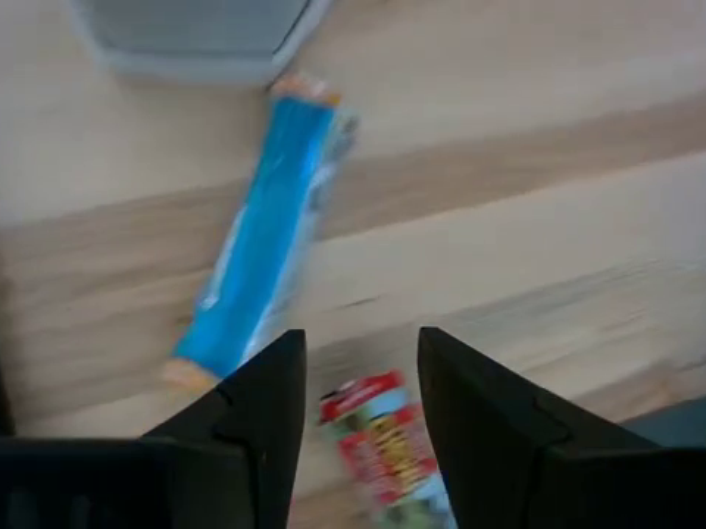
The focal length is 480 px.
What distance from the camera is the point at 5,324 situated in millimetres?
186

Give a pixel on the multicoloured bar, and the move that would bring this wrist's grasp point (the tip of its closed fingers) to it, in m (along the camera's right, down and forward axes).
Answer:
[386,440], offset (0.010, 0.053, 0.089)

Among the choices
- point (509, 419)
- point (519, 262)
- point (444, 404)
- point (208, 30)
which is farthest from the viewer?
point (519, 262)

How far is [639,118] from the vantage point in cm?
24.1

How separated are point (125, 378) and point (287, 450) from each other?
14.2cm

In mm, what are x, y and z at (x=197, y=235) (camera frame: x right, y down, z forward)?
(-67, -12, 201)

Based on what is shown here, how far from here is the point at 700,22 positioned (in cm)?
25.0

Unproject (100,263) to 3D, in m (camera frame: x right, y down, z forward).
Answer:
(-0.106, 0.000, 0.194)

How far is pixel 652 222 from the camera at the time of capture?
0.240m

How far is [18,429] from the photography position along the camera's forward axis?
185mm

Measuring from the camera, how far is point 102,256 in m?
0.194

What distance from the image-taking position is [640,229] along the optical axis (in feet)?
0.783

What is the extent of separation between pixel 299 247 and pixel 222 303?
3.8 centimetres

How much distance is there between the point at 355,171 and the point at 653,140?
5.92 inches

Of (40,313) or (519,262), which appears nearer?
(40,313)

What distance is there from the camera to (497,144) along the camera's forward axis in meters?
0.228

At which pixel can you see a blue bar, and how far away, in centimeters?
(261, 234), 19.0 centimeters

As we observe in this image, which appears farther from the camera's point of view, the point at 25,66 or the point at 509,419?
the point at 25,66

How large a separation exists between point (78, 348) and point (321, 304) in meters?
0.104
